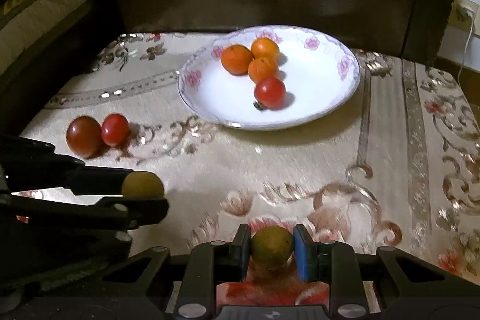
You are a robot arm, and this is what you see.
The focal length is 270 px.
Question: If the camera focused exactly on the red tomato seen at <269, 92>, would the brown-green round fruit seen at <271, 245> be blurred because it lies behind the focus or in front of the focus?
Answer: in front of the focus

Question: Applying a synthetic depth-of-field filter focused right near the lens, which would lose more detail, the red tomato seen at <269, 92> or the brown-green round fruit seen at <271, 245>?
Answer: the red tomato

